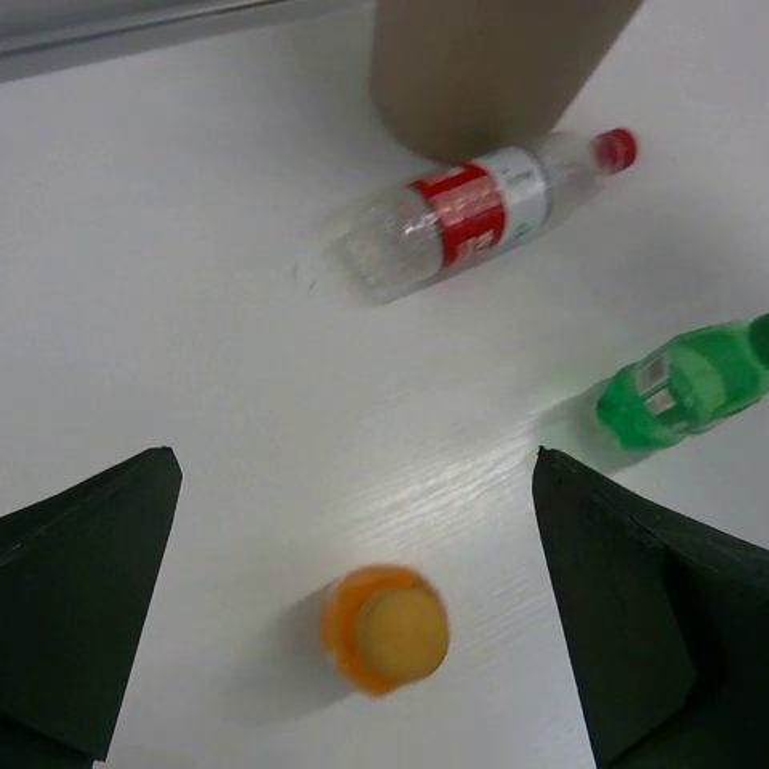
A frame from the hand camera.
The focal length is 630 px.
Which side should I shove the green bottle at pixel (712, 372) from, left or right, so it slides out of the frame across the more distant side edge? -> Right
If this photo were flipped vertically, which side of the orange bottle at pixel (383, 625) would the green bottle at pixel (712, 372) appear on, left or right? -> Right
